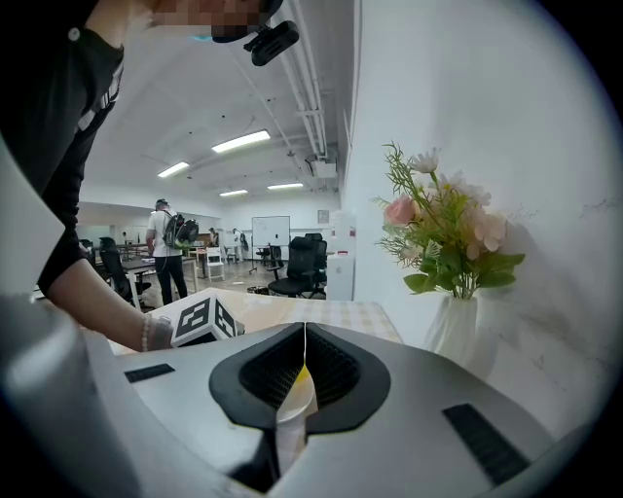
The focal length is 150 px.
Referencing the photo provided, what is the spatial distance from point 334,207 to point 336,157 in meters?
2.087

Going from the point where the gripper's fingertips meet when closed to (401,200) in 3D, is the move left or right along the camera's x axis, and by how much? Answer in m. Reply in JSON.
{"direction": "right", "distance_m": 0.100}

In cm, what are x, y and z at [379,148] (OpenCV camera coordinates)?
(33.0, -48.5, 56.9)

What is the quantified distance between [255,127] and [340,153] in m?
2.027

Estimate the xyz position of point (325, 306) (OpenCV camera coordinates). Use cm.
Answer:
(7.0, 23.5, 59.2)

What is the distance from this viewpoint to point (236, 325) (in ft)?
0.671

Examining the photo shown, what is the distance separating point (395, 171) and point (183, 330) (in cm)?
29.0

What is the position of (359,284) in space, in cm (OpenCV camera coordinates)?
(44.2, 29.3, 122.5)

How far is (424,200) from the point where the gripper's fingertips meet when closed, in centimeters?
15.0

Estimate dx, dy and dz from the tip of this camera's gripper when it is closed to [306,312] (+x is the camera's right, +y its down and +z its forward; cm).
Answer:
(-0.4, 18.9, 44.2)

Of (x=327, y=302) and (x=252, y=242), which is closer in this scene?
(x=327, y=302)

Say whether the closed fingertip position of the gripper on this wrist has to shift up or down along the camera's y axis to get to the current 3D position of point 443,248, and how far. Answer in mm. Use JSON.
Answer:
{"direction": "up", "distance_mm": 55}

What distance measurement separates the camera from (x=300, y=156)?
3.548 meters

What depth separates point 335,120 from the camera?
2.366 metres

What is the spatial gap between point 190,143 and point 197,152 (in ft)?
1.303

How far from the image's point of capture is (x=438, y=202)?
9.6 centimetres

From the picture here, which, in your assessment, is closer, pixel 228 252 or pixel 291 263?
pixel 291 263

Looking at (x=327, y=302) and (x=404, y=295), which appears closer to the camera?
(x=404, y=295)

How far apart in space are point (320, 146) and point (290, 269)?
231.4cm

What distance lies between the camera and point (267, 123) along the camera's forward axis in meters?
2.448

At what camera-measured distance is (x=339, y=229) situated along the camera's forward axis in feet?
5.177

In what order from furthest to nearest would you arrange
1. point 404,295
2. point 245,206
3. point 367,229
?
point 245,206
point 367,229
point 404,295

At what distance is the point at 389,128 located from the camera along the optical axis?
40.6 cm

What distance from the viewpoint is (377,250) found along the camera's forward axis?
70.8 centimetres

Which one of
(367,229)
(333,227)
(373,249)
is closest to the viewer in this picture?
(373,249)

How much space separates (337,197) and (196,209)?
5171mm

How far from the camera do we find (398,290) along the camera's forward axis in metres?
0.413
